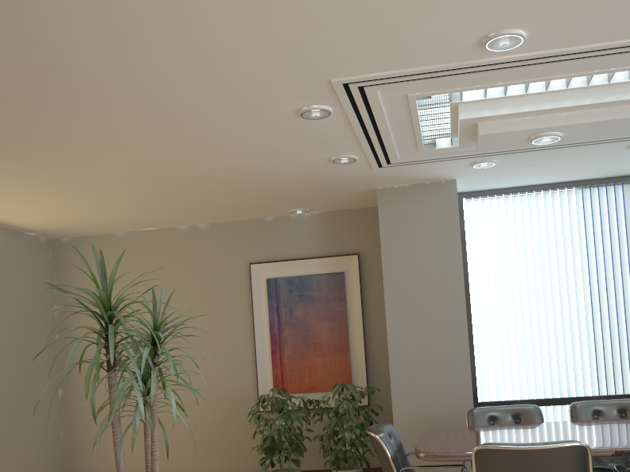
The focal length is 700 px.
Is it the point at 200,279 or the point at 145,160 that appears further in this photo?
the point at 200,279

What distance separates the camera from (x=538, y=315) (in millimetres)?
7374

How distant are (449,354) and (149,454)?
3952 mm

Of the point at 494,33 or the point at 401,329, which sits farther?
the point at 401,329

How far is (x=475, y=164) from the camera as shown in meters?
6.41

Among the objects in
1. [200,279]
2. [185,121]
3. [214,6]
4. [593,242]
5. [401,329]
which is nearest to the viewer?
[214,6]

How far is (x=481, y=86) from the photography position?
4.53 meters

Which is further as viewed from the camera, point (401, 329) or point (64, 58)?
point (401, 329)

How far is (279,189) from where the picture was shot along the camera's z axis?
6961 millimetres

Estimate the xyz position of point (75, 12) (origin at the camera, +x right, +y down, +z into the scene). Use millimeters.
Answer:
(-1078, -998, 3337)

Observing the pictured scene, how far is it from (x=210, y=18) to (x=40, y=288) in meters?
5.95

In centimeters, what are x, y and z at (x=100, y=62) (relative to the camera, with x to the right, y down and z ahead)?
(-113, -91, 387)

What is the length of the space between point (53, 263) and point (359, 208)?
151 inches

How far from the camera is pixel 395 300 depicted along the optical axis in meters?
6.94

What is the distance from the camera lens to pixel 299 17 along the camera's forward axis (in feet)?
11.5

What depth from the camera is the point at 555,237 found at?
294 inches

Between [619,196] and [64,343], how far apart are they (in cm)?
661

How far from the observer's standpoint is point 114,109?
15.0ft

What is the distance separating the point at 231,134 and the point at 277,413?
3.91 meters

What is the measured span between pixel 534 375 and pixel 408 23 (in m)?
4.81

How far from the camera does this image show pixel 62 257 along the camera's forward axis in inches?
345

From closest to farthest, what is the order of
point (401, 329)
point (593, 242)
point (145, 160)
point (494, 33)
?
point (494, 33), point (145, 160), point (401, 329), point (593, 242)

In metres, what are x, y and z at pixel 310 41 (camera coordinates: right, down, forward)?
(-0.02, -1.00, 3.77)
